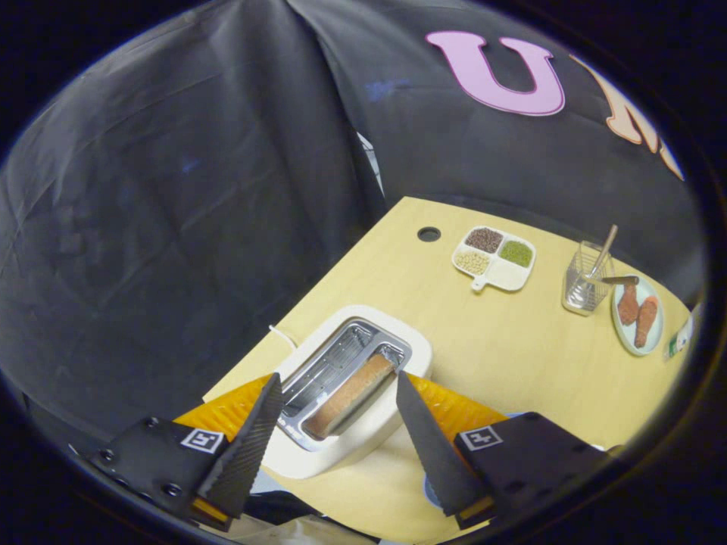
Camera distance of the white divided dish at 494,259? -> about 45.2 cm
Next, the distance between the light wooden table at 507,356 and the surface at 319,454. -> about 32.0 cm
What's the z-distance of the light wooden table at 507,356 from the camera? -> about 32.7 cm
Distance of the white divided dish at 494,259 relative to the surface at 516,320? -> about 15.1 cm
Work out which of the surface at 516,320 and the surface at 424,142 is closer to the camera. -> the surface at 516,320
